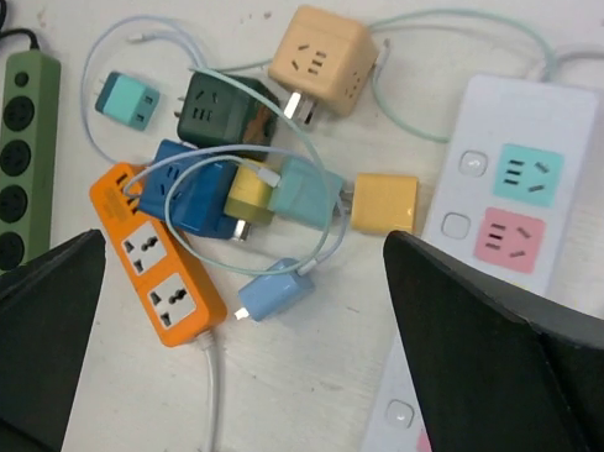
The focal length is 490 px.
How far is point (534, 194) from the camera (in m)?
0.294
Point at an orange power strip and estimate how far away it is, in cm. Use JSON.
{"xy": [182, 300], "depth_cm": 37.4}
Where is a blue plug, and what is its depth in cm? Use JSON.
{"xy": [198, 201], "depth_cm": 35.1}
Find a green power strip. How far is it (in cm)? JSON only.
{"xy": [31, 96], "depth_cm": 47.3}
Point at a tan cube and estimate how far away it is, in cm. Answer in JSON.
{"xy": [327, 52], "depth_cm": 33.3}
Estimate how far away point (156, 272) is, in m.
0.387
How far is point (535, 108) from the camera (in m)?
0.301
